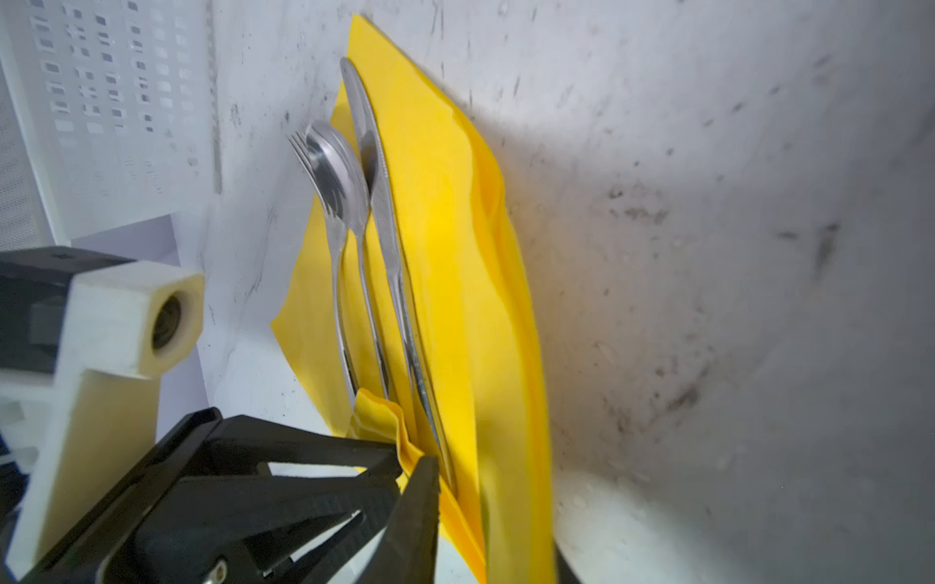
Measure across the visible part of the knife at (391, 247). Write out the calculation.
Real span ≈ 15.4 cm
Endpoints: (351, 63), (435, 441)
Span in the image = sqrt((435 - 351)^2 + (441 - 63)^2) = 387 px
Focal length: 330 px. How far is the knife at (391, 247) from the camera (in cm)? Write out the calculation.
Distance from the camera = focal length * real span / span in the image = 330 * 15.4 / 387 = 13.1 cm
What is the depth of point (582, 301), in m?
0.09
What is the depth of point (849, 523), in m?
0.06
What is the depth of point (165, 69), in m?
0.24
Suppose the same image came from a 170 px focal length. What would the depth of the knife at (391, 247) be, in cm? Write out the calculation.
Distance from the camera = focal length * real span / span in the image = 170 * 15.4 / 387 = 6.8 cm
